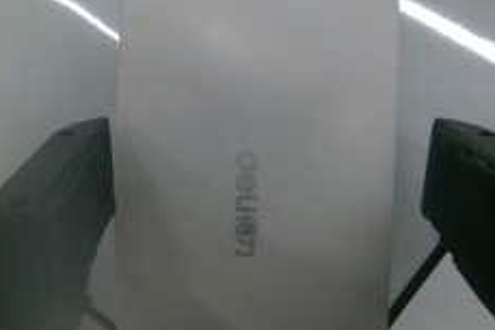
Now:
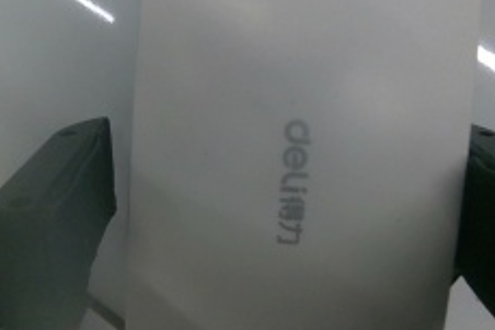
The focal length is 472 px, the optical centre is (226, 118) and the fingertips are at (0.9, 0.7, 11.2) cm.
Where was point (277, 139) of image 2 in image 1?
[230, 166]
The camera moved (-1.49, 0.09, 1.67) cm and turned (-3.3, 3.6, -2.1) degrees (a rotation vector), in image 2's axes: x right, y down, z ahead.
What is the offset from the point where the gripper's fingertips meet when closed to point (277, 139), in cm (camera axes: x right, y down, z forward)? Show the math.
Same point in image 1: (230, 166)
Lens distortion: small
Without the rotation = (230, 166) rotated by (3.3, -3.6, 2.1) degrees = (199, 138)
Disparity in x = 199 - 277 = -78 px
Pixels from centre = 199 - 226 = -27 px
Depth = (focal length * move right - pixels from centre * move ahead) / disparity = (472 * (-1.49) - (-27) * 1.67) / (-78) = (-703.28 - (-45.09)) / (-78) = -658.19 / (-78) = 8.4 cm
Right of the camera = (x - centre x) * depth / focal length = (277 - 226) * 8.4 / 472 = 0.9 cm
Down from the camera = (y - centre y) * depth / focal length = (139 - 118) * 8.4 / 472 = 0.4 cm
From the fingertips = (right, down, depth) - fingertips = (0.9, 0.4, 8.4) - (0.9, 0.7, 11.2) = (0.0, -0.3, -2.8) cm
Between the fingers? maybe
